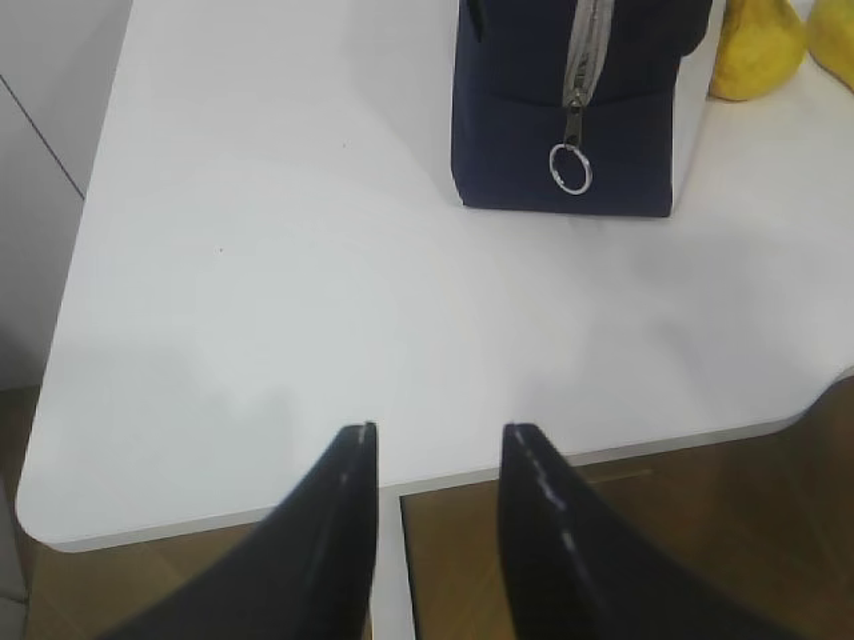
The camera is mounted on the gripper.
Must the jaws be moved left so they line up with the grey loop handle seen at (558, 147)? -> no
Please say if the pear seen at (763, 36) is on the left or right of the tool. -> right
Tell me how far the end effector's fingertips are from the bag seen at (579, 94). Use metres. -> approx. 0.285 metres
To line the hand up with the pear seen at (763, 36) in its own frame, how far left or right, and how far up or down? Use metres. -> right 0.218 metres, then up 0.080 metres
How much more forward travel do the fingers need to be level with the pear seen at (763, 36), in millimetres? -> approx. 375 millimetres
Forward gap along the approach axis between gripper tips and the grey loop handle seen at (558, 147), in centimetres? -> approx. 28.8 centimetres
